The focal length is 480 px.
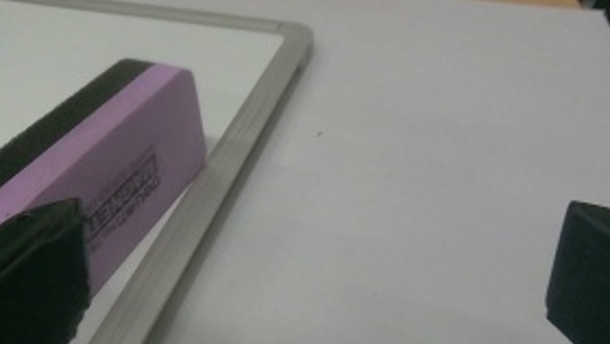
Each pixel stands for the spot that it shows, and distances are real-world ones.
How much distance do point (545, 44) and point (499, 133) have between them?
11.3cm

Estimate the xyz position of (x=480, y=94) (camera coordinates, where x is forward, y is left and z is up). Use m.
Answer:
(0.275, -0.098, 0.043)

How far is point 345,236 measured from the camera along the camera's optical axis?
19.6 cm

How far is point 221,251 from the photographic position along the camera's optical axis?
18.6 cm

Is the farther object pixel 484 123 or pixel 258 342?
pixel 484 123

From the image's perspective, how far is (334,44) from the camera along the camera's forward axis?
0.314 meters

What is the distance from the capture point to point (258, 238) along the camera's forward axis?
19.3 cm

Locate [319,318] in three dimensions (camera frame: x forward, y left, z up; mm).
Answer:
(167, -5, -52)

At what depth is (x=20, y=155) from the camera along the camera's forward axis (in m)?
0.137

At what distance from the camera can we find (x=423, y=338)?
0.534 feet

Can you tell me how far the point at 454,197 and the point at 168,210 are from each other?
124 mm

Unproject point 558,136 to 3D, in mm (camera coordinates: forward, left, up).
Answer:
(249, -127, 18)

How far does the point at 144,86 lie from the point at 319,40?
175 mm

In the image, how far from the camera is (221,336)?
0.160m

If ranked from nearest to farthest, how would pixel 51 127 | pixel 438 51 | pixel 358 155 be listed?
pixel 51 127, pixel 358 155, pixel 438 51

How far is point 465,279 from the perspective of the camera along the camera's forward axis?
0.596ft

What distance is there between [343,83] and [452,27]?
0.110m

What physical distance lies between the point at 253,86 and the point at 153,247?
0.119 m

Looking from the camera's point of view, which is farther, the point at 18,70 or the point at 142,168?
the point at 18,70

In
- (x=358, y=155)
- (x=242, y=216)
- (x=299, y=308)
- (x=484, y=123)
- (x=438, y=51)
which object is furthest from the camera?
(x=438, y=51)

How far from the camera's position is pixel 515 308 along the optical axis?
17.3 cm

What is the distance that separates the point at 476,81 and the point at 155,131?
7.71 inches

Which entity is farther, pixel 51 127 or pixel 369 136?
pixel 369 136
